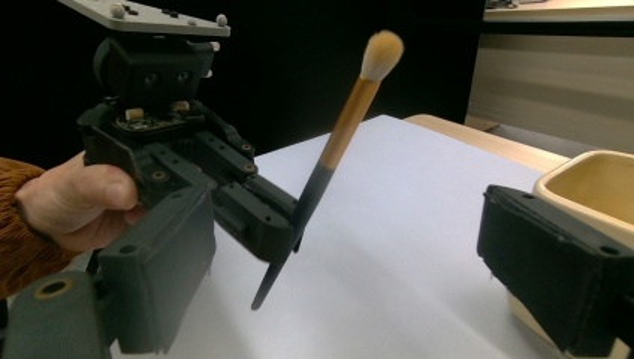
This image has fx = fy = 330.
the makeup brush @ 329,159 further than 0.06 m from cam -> Yes.
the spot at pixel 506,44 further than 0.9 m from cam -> Yes.
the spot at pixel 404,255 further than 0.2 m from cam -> Yes.
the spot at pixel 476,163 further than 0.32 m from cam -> Yes.
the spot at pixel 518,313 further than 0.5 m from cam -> No.
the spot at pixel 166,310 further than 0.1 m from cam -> No.
